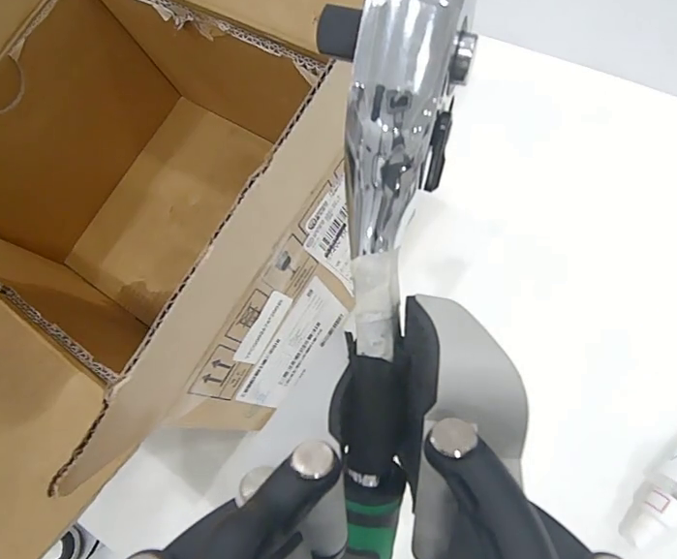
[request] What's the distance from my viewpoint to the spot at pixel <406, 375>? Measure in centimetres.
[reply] The distance from the camera to the spot at pixel <406, 375> is 10.7 centimetres.
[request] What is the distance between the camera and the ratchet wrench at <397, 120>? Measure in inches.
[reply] In camera coordinates, the ratchet wrench at <397, 120> has a depth of 3.4 inches.
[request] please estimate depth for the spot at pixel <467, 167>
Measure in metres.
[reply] The z-distance from the camera to the spot at pixel <467, 167> is 0.426 metres.
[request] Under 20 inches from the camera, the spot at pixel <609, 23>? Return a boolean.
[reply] False
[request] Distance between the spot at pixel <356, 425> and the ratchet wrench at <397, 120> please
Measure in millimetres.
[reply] The direct distance between the spot at pixel <356, 425> and the ratchet wrench at <397, 120> works out to 65 millimetres.
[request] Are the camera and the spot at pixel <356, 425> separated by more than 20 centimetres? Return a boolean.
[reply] False
